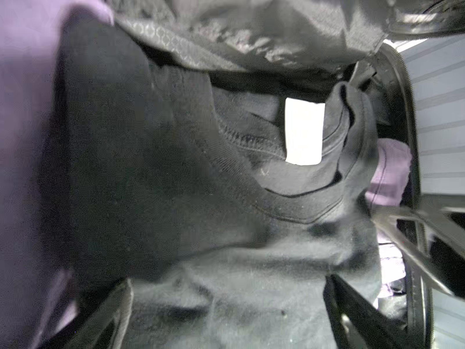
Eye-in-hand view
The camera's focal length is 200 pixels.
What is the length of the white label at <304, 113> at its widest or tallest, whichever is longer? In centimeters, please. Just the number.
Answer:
4.8
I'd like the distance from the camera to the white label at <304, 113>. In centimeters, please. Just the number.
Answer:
15.1
